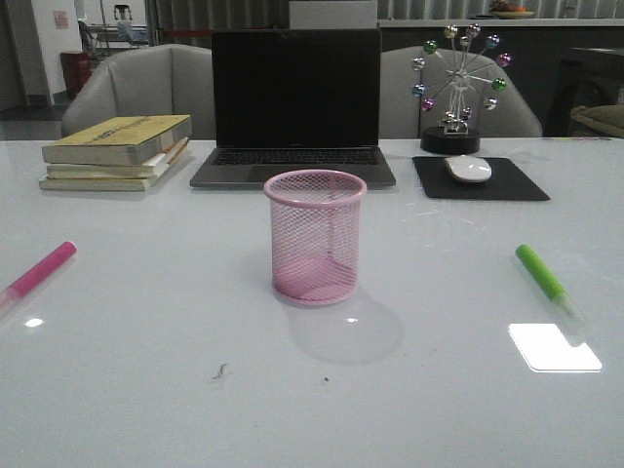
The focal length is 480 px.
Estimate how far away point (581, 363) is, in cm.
35.4
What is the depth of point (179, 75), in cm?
124.8
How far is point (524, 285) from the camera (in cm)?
45.7
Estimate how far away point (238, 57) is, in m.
0.854
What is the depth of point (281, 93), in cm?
86.4
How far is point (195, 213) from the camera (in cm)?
62.8
